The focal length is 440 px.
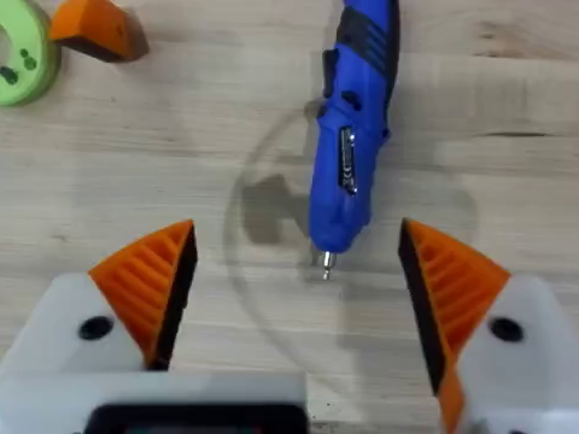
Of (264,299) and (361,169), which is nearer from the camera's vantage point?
(361,169)

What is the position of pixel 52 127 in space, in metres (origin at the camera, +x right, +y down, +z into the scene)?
(-0.196, -0.074, 0.363)

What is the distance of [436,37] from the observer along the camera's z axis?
1.117 ft

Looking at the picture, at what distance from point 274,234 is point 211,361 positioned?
5.07 inches

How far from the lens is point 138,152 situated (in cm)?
36.4

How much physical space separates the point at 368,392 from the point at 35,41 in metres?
0.40

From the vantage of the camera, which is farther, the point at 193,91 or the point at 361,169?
the point at 193,91

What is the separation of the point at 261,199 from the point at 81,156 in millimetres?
154

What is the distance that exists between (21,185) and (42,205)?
0.081ft

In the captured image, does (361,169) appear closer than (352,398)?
Yes

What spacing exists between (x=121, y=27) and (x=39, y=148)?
12.6cm

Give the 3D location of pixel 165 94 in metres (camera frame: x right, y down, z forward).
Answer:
(-0.100, -0.099, 0.355)

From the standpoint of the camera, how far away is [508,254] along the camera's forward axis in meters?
0.37

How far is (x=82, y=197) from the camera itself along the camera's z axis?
1.221ft

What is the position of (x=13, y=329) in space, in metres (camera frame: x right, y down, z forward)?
(-0.248, 0.101, 0.397)

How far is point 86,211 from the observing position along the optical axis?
0.37 meters

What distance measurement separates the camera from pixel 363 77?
311mm

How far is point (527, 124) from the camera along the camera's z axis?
349mm

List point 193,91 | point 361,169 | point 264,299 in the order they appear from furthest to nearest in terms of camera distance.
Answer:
point 264,299 > point 193,91 > point 361,169

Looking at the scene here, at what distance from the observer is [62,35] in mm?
266

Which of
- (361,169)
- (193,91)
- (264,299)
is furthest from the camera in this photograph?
(264,299)

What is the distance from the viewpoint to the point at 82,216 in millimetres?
375

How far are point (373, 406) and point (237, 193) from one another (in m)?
0.23
